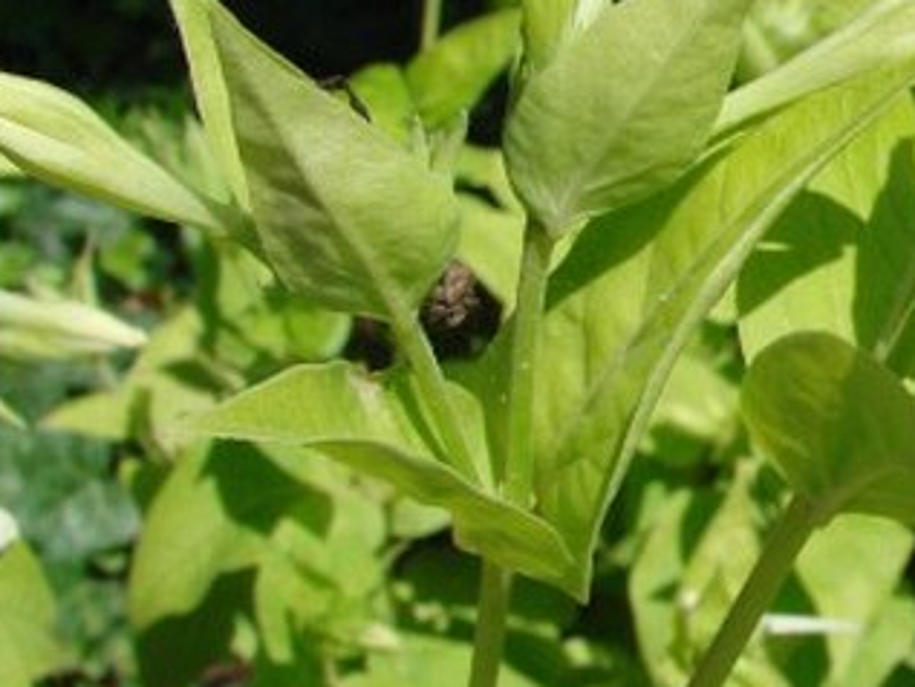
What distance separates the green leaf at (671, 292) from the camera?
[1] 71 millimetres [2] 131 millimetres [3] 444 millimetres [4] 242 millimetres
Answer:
[4]
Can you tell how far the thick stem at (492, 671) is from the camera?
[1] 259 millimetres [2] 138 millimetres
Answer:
[1]
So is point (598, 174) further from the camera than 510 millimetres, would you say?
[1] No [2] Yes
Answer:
[1]
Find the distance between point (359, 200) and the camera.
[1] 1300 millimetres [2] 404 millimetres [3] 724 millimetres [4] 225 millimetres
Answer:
[4]
